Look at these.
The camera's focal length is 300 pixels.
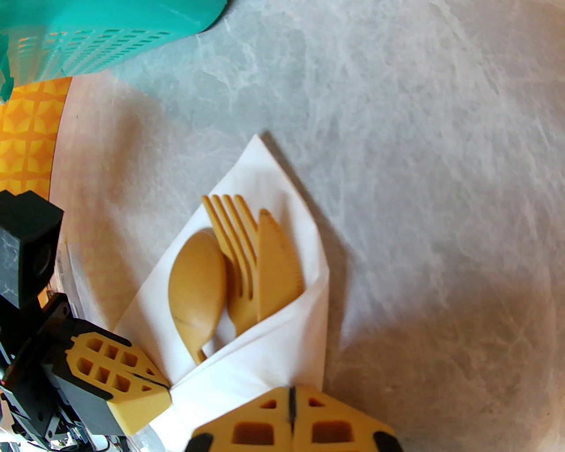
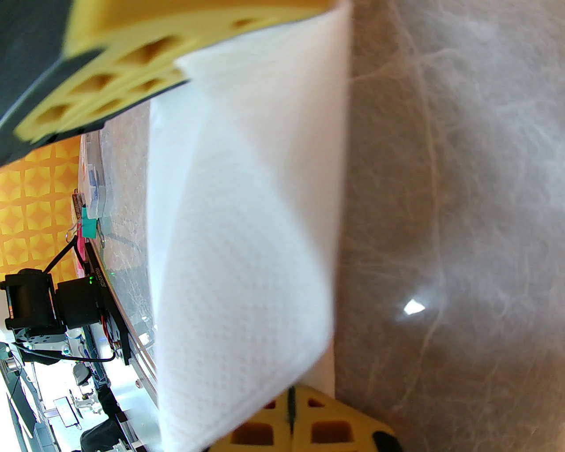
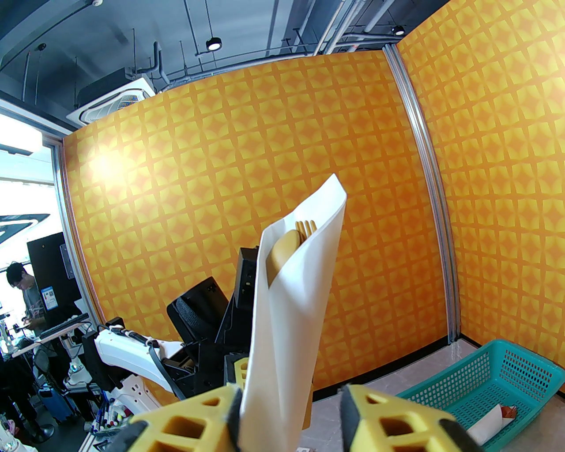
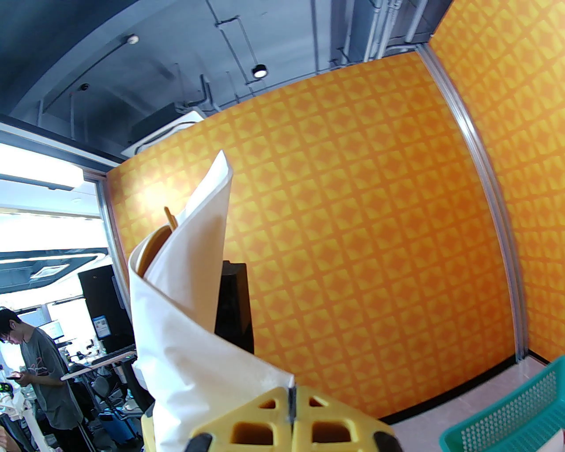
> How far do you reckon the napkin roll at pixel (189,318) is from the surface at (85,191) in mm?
3784
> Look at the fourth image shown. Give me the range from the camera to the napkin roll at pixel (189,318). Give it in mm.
101
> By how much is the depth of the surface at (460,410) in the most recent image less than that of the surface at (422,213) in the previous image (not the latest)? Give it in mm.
255
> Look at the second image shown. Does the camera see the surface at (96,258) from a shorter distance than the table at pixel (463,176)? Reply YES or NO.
NO
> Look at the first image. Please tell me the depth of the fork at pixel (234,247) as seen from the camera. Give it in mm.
93
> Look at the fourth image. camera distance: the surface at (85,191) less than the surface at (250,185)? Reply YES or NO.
NO
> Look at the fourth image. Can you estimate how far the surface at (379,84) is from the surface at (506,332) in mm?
772
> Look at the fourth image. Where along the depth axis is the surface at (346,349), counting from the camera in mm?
687
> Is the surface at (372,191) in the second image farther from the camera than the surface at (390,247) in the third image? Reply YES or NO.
NO
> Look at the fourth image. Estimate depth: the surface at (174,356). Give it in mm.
98
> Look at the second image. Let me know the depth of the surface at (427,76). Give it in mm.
50
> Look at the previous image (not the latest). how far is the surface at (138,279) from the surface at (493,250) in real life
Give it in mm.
902
